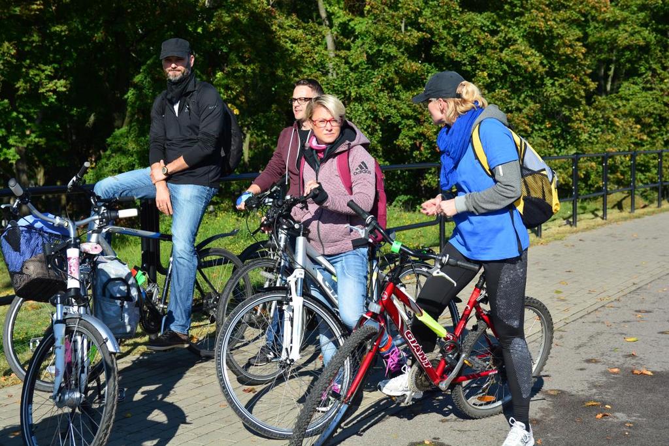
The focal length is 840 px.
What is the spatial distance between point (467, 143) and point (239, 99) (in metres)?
21.6

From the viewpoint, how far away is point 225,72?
1000 inches

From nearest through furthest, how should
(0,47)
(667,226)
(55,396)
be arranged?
(55,396) < (667,226) < (0,47)

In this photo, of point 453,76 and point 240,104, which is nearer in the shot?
point 453,76

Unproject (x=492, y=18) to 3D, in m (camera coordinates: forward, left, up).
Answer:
(27.16, -5.09, 6.59)

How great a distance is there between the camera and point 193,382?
588 centimetres

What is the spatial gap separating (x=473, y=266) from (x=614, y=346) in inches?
116

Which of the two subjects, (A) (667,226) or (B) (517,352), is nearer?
(B) (517,352)

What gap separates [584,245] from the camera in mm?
13070

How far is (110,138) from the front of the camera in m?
24.5

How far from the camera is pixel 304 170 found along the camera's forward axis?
528cm

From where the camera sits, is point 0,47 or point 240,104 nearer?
point 0,47

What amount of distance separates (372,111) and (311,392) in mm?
23415

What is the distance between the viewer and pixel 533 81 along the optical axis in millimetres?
27188

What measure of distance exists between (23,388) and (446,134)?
8.56ft

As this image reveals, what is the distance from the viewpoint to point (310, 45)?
27172 millimetres

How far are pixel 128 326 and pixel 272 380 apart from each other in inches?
39.6

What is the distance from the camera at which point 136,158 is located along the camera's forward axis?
957 inches

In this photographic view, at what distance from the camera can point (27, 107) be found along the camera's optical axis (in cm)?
2342

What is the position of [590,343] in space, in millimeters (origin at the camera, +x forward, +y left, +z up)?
(7055, -2148, -1012)

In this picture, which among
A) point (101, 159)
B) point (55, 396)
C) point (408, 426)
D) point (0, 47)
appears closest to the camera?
point (55, 396)

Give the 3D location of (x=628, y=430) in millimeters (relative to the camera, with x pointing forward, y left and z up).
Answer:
(5000, -1744, -1233)

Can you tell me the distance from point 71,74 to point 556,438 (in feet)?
72.8
